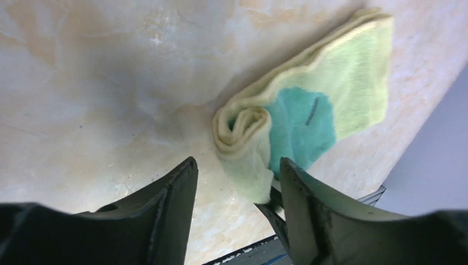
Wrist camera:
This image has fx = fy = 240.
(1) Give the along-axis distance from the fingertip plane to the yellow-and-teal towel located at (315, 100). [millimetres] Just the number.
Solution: 69
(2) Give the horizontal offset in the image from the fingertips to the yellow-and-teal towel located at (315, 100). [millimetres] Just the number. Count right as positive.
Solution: +66
